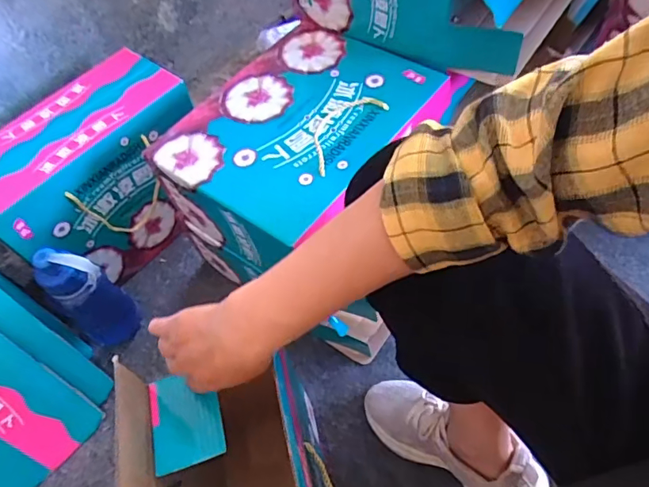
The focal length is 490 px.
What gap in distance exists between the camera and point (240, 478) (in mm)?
670

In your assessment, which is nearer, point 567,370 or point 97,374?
point 567,370

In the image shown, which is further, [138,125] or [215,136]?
[138,125]

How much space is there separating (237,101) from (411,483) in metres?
0.580

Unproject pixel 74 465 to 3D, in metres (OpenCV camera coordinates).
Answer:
(-0.364, 0.324, 0.724)

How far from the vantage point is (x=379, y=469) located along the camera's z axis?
2.182 feet

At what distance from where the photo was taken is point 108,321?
0.815 metres

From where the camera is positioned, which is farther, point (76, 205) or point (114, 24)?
point (114, 24)

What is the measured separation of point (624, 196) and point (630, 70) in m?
0.063

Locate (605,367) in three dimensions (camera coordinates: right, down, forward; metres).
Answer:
(0.233, 0.103, 0.390)

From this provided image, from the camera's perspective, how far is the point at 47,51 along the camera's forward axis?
2.754 ft

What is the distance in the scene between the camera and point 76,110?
0.782 metres

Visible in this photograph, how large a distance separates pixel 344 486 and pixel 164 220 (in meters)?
0.542

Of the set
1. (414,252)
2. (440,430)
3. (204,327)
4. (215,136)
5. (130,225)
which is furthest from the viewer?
(130,225)

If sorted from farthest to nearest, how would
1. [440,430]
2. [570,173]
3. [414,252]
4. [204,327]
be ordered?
[440,430] > [204,327] > [414,252] > [570,173]

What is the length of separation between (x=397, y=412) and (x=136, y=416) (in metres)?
0.355

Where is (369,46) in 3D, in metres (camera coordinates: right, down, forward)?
(0.068, -0.290, 0.727)

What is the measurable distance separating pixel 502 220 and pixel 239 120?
45.5 cm

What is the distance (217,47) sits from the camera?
1133 mm

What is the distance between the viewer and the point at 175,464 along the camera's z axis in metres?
0.442

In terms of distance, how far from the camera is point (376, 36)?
0.712 metres

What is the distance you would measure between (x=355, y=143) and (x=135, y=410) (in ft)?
1.276

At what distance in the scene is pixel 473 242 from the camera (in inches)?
12.00
